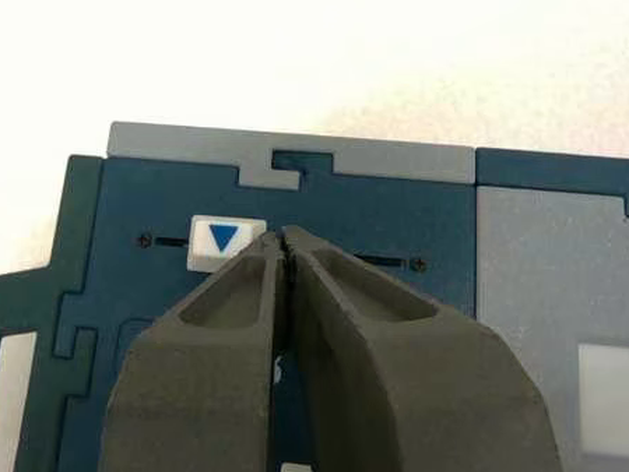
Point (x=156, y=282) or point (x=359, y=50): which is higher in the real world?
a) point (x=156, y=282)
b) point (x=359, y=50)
a
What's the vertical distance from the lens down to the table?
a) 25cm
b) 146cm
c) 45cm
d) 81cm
a
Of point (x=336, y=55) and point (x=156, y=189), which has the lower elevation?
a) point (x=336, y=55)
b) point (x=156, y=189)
a
